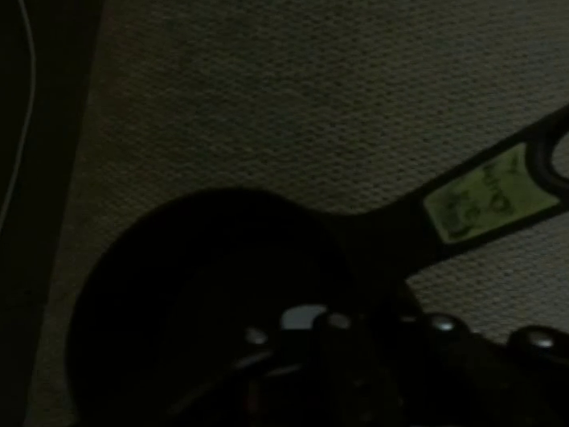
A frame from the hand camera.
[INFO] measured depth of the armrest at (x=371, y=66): 21.3 cm
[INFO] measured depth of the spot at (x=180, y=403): 9.7 cm
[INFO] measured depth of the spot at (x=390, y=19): 21.6 cm
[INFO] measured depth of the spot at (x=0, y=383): 52.2 cm
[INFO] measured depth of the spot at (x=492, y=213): 14.2 cm
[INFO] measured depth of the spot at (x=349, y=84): 21.2 cm
